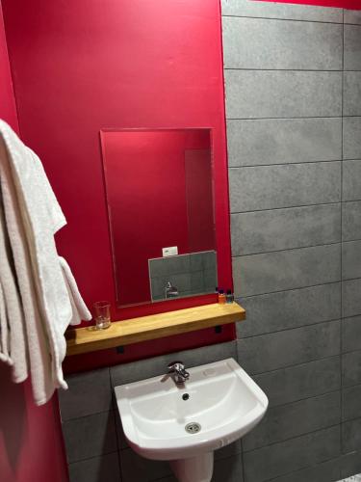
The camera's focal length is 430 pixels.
1. The clear glass tumbler at <102, 314> to the rectangular mirror at <160, 213>, how far?
1.3 ft
2. What's the actual width across the rectangular mirror?
1.2 ft
3. The clear glass tumbler length?
0.3 ft
4. Before I go further, how long is the rectangular mirror?
1.9 ft
